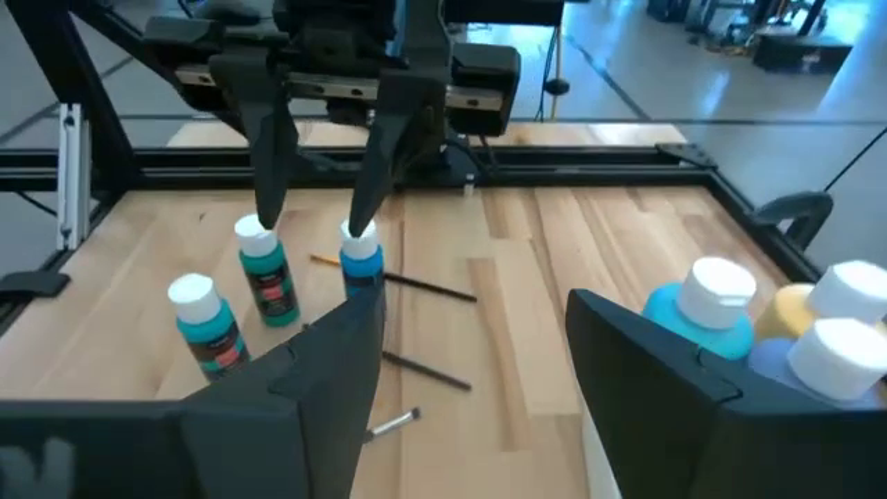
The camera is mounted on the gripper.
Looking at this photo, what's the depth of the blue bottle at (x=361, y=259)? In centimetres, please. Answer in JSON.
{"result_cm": 34.0}
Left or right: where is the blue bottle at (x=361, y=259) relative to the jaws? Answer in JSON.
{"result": "left"}
